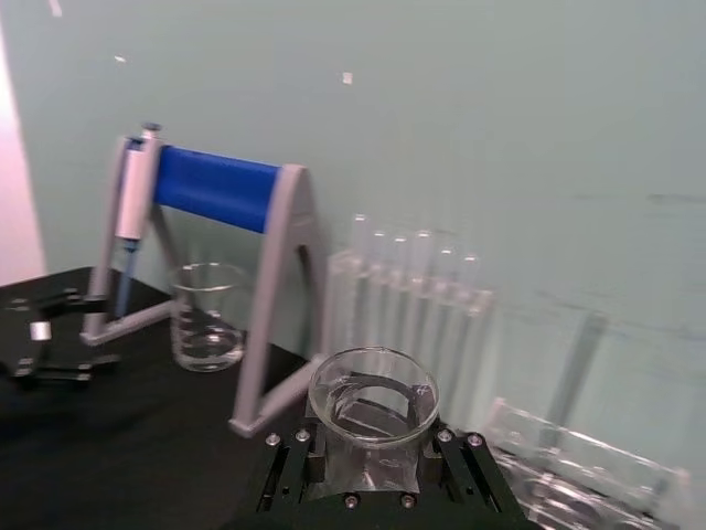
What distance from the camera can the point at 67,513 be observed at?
352mm

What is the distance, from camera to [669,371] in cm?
35.9

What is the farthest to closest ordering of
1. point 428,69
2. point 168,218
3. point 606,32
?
point 168,218
point 428,69
point 606,32

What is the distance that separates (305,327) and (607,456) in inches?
14.41

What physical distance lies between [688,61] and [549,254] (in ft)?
0.555

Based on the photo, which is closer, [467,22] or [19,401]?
[467,22]

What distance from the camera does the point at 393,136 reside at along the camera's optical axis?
17.47 inches

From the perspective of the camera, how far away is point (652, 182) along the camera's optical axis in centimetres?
33.3

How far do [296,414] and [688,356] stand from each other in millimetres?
375

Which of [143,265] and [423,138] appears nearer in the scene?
[423,138]

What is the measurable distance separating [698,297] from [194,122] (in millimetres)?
602

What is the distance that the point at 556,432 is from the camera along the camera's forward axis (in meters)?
0.417

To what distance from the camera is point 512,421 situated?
0.438 m

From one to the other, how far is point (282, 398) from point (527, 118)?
1.243 ft

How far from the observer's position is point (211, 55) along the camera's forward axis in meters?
0.555

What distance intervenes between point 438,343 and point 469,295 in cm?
10.0

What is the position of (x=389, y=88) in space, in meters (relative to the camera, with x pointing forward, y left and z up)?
(0.432, -0.040, 0.176)

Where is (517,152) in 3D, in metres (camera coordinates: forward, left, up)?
(0.381, -0.148, 0.099)

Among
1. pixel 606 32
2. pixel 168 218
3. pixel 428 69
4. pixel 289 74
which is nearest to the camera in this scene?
pixel 606 32

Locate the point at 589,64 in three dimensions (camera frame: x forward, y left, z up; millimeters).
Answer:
(336, -187, 157)

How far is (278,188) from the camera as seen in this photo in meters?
0.416

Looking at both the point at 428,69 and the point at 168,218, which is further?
the point at 168,218

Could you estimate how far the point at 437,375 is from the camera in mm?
481
